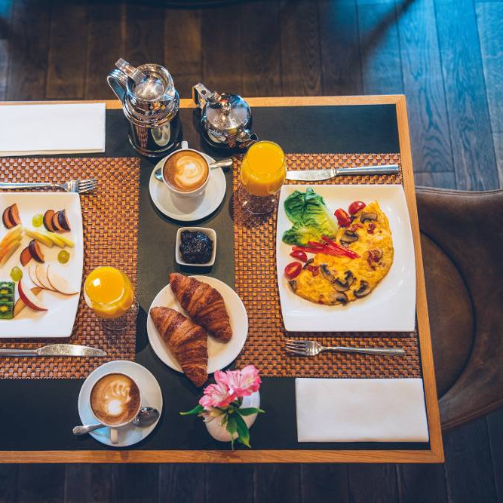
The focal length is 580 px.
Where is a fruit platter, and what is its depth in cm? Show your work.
Location: (34, 265)
Endpoints: (23, 337), (43, 192)
Span in the image = sqrt((43 - 23)**2 + (337 - 192)**2) = 146 px
Actual span ~ 27.0 cm
Depth = focal length * actual span / span in the image = 580 * 27.0 / 146 = 107.3 cm
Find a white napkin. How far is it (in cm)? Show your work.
Location: (361, 411)
Endpoints: (296, 409), (426, 414)
Span in the image = sqrt((426 - 296)**2 + (414 - 409)**2) = 130 px
Actual span ~ 22.8 cm
Depth = focal length * actual span / span in the image = 580 * 22.8 / 130 = 101.7 cm
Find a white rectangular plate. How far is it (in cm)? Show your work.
Location: (384, 295)
Endpoints: (346, 331), (369, 185)
Span in the image = sqrt((369 - 346)**2 + (331 - 185)**2) = 148 px
Actual span ~ 26.7 cm
Depth = focal length * actual span / span in the image = 580 * 26.7 / 148 = 104.6 cm
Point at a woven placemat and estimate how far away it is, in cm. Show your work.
Location: (269, 300)
Endpoints: (287, 155), (325, 375)
Span in the image = sqrt((325 - 287)**2 + (375 - 155)**2) = 223 px
Actual span ~ 40.8 cm
Depth = focal length * actual span / span in the image = 580 * 40.8 / 223 = 106.1 cm
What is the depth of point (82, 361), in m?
1.06
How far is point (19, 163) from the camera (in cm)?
114.4
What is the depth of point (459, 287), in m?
1.26
